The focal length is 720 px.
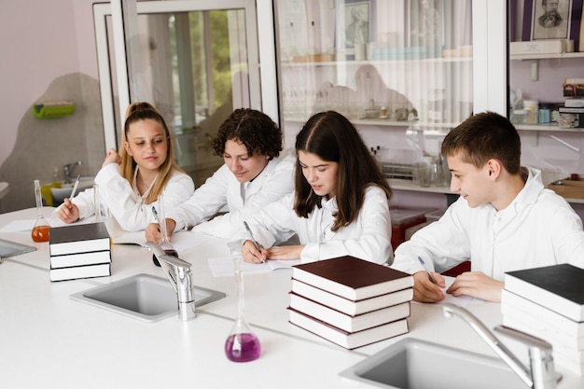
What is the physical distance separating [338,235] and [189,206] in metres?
0.89

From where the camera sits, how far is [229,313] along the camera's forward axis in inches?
76.8

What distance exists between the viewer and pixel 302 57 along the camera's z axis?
429cm

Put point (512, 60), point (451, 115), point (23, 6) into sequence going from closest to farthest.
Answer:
point (512, 60), point (451, 115), point (23, 6)

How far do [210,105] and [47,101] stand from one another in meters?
1.19

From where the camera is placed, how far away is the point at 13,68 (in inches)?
196

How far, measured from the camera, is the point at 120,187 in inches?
128

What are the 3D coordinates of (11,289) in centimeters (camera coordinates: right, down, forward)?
(-89, 30, 229)

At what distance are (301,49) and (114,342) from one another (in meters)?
2.83

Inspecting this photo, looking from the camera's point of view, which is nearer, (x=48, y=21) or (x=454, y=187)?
(x=454, y=187)

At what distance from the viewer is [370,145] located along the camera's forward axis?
4.34m

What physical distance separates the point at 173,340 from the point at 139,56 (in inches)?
128

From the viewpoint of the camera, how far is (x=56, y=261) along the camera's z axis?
2.34 meters

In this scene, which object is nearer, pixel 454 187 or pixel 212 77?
pixel 454 187

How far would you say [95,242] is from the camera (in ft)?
7.82

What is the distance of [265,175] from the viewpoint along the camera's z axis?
126 inches

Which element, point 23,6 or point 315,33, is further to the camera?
point 23,6

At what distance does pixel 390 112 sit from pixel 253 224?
1663mm

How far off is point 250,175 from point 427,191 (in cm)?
133

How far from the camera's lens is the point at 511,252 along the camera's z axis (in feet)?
7.36

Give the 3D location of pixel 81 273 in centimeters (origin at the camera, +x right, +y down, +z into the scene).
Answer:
(-69, 26, 236)

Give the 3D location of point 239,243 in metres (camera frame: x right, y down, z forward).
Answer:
(-0.19, 0.18, 2.63)

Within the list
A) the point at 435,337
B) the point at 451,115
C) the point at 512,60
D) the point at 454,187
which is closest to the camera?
the point at 435,337
